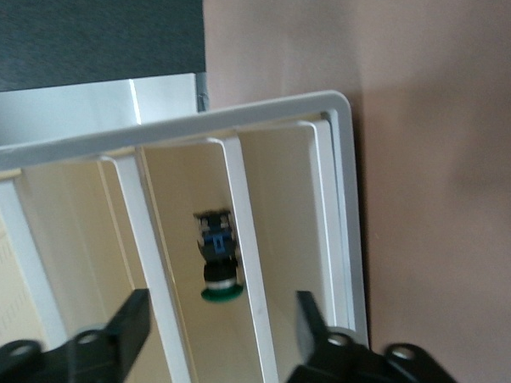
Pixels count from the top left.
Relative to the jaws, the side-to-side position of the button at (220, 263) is 0.8 cm to the left.
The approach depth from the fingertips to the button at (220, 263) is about 11.0 cm.
